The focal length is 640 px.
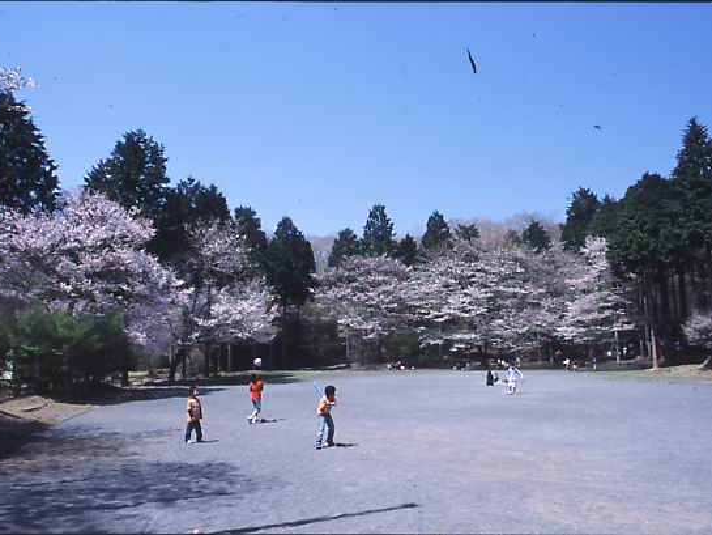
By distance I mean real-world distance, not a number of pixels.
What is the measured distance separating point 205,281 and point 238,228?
472 cm

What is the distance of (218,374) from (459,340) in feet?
70.0

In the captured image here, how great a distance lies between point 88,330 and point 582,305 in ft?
124

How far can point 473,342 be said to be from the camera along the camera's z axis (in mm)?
58197

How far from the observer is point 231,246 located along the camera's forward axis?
147 ft

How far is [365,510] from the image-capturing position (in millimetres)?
7777

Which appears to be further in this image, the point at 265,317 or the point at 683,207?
the point at 265,317

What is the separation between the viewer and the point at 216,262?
44801 mm

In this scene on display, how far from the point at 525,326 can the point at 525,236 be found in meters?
11.5

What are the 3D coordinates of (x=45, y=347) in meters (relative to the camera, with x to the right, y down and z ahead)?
(-11.76, 3.01, 24.34)

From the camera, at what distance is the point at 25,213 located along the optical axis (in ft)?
100

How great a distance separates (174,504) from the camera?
8.16 meters

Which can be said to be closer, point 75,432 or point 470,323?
point 75,432

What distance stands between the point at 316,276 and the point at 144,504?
51.8 metres

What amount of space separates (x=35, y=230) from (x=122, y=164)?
10.3 m

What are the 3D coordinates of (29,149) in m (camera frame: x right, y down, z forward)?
(-14.94, -5.38, 29.45)

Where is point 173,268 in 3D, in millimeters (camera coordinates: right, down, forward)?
(-12151, 89, 42743)

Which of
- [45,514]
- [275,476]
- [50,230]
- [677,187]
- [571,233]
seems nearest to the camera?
[677,187]

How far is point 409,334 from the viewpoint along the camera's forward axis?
59584mm

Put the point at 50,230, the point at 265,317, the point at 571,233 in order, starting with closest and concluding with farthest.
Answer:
the point at 50,230 → the point at 265,317 → the point at 571,233

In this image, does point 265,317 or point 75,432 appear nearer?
point 75,432

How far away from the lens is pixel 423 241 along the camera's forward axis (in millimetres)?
65611

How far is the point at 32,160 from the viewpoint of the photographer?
97.9 feet
